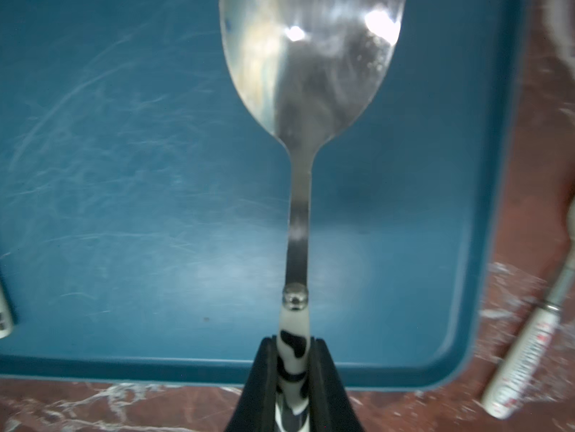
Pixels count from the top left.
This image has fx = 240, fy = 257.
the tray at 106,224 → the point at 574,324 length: 327 millimeters.
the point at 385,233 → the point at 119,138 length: 174 millimeters.
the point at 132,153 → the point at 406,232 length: 177 millimeters.
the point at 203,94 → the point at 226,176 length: 45 millimeters.
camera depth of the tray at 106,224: 164 millimeters.
